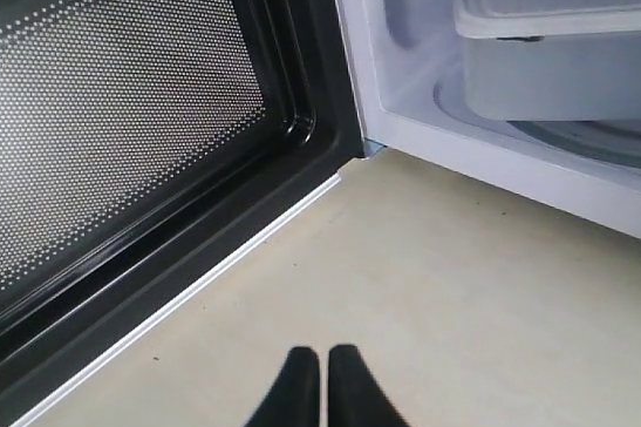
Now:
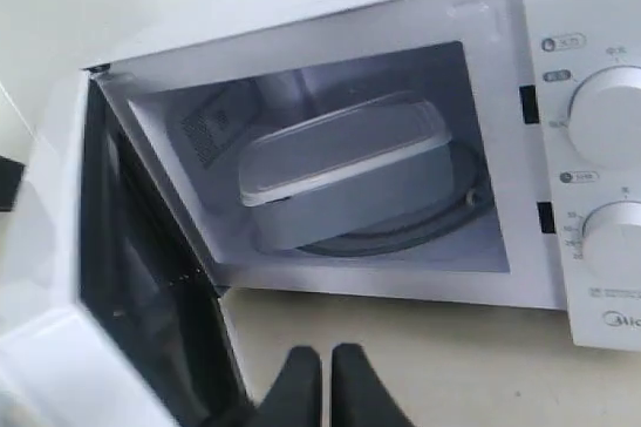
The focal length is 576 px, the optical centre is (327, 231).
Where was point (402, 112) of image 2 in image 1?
out of view
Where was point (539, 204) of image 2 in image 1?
out of view
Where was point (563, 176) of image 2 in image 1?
out of view
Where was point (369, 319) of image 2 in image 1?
[581, 255]
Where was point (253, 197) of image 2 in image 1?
[477, 24]
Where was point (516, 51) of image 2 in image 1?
out of view
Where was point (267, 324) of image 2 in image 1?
[425, 212]
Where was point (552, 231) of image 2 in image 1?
out of view
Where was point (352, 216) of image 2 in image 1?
[621, 95]
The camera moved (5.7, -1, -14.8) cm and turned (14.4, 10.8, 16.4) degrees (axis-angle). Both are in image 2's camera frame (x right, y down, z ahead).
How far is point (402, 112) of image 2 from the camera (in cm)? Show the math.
Same point in image 1: out of view, so can't triangulate
Estimated depth ≈ 51.4 cm
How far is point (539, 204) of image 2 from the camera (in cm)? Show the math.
Same point in image 1: out of view, so can't triangulate
Estimated depth ≈ 35.3 cm
